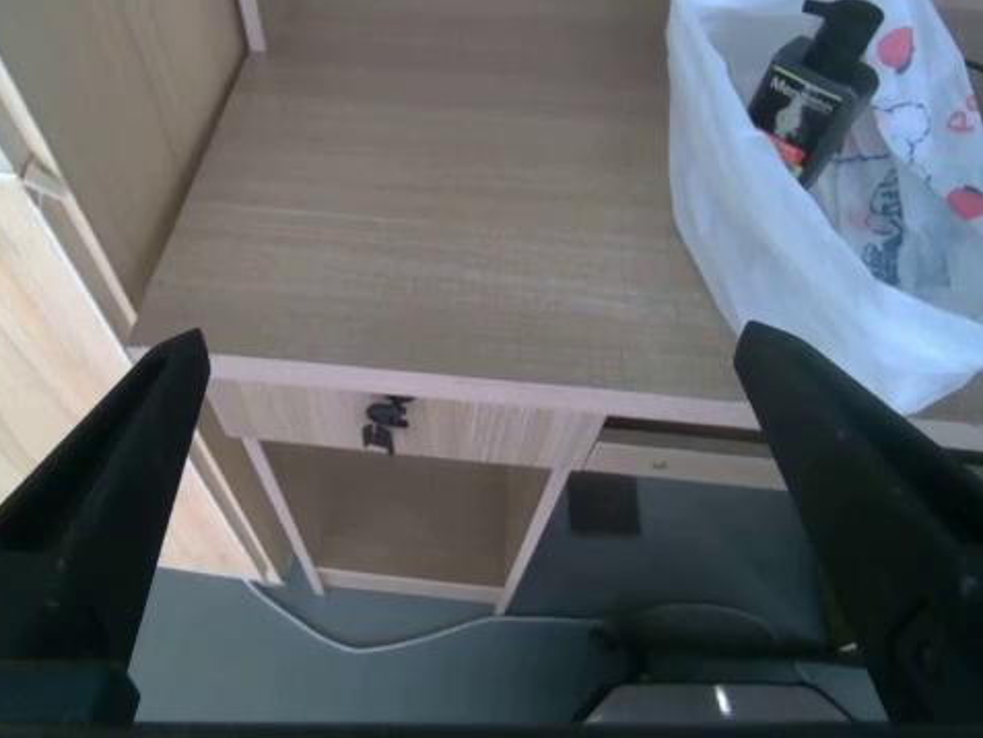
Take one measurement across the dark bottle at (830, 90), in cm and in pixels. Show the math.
True span ~ 6.5 cm
Opposite edges: (773, 58), (863, 109)
Apparent span = sqrt((863 - 773)**2 + (109 - 58)**2) = 103 px
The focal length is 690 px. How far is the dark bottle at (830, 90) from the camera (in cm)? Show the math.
Distance from the camera = focal length * true span / apparent span = 690 * 6.5 / 103 = 43.5 cm
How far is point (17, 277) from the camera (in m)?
0.444
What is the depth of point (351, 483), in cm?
102.8
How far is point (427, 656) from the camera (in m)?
1.029
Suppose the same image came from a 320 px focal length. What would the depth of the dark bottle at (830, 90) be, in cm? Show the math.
Distance from the camera = focal length * true span / apparent span = 320 * 6.5 / 103 = 20.2 cm
